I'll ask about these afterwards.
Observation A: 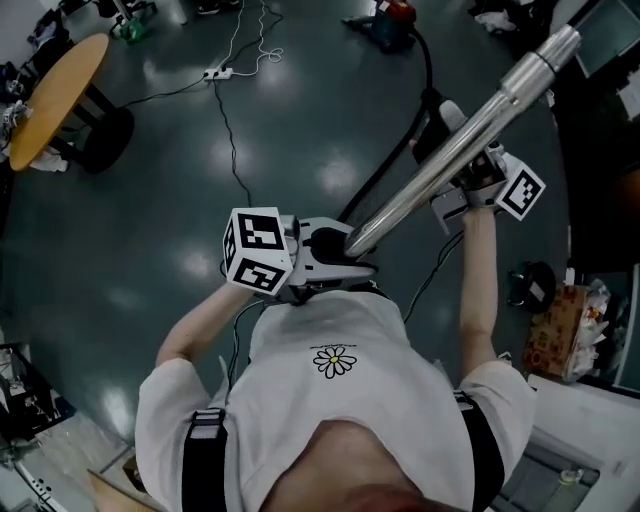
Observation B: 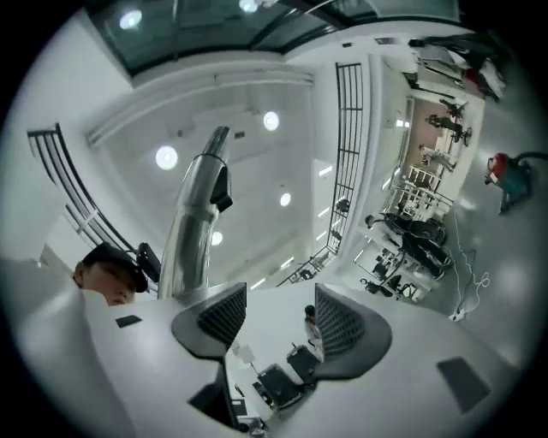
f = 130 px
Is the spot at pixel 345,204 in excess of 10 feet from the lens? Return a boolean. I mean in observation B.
true
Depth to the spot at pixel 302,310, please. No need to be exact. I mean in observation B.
12 feet
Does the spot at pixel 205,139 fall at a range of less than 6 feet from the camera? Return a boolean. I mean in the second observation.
false
